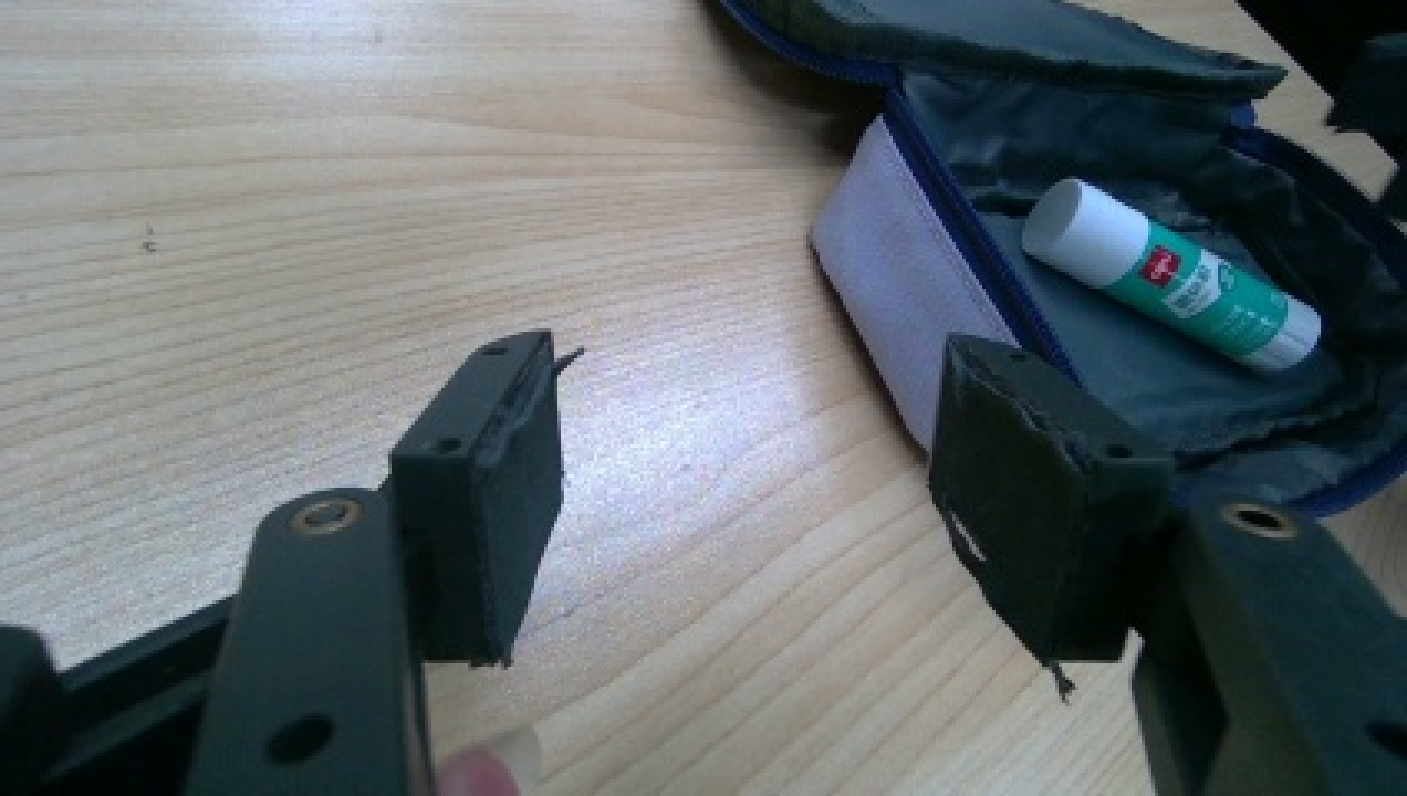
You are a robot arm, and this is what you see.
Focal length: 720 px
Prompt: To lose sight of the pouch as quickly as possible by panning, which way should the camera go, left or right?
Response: left

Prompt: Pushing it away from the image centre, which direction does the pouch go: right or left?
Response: right

